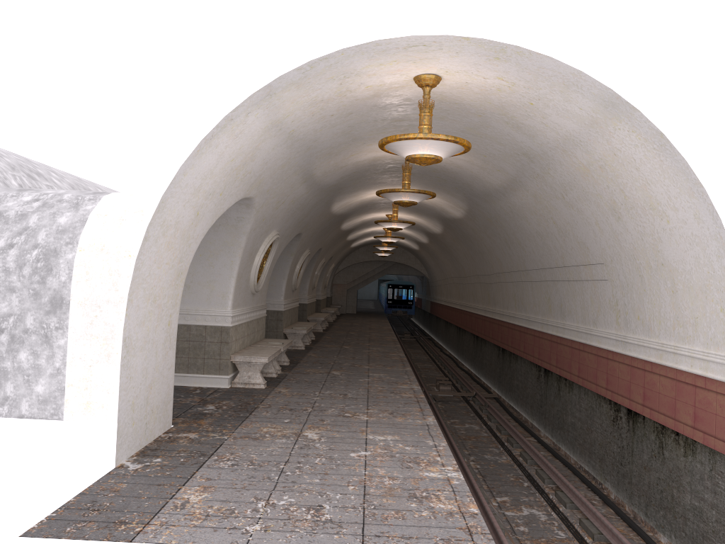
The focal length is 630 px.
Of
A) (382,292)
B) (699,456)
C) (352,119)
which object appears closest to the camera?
(699,456)

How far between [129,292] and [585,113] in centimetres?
477

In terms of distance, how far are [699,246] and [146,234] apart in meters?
5.25

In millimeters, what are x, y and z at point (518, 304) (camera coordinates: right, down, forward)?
(3536, 730, 14221)

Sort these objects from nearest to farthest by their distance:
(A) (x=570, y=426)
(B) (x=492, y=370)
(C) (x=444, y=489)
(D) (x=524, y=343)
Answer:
(C) (x=444, y=489)
(A) (x=570, y=426)
(D) (x=524, y=343)
(B) (x=492, y=370)

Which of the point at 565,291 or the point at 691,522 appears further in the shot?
the point at 565,291

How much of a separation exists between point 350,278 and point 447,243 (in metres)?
14.7

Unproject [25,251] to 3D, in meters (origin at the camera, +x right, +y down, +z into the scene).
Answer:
(-3.98, -0.24, 7.42)

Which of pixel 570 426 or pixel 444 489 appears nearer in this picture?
pixel 444 489

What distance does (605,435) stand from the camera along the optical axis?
9075mm

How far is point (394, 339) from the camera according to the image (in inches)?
797

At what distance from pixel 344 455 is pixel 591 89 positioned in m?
4.27

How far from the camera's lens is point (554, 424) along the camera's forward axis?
1158cm

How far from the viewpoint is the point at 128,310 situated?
18.7 feet

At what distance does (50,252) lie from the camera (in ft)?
24.3

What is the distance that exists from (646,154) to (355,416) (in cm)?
469

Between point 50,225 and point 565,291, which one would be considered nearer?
point 50,225

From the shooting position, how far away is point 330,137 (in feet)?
28.3

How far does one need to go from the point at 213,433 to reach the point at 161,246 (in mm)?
2234

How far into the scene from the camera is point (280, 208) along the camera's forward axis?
1064 cm

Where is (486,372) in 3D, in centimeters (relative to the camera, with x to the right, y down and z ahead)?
(363, 292, 1832)

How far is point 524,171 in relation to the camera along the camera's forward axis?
927cm

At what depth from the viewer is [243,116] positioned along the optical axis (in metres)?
6.00
